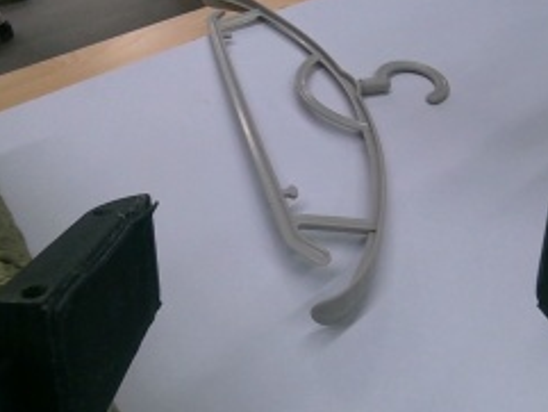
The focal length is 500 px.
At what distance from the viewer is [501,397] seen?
0.233 metres

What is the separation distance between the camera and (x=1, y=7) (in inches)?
74.16

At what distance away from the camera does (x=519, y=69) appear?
435 millimetres

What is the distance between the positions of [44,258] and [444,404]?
21.2 centimetres

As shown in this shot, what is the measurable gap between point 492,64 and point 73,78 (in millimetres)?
388

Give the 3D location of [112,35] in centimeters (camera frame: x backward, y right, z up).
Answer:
(-173.1, -56.1, 59.7)

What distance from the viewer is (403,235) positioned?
11.97 inches

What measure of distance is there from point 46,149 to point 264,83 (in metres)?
0.181

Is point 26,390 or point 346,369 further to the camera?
point 346,369

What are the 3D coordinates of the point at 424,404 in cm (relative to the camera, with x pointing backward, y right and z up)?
(-23.2, 7.1, -9.3)

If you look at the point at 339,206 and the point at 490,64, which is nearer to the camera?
the point at 339,206

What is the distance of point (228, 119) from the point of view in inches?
15.37

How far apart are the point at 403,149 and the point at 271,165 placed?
99mm

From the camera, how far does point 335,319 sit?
10.21 inches

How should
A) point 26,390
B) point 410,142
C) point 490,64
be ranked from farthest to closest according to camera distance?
point 490,64 > point 410,142 > point 26,390

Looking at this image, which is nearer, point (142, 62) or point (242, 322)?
point (242, 322)

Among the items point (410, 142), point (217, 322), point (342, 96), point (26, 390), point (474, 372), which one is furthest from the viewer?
point (342, 96)

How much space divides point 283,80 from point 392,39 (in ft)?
0.431

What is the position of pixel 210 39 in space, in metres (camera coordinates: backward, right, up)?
(-0.478, -0.061, 0.161)

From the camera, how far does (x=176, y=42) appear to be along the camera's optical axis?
0.504 meters

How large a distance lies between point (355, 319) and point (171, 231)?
4.93 inches

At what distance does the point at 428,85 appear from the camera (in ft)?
1.382

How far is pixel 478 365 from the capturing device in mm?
244
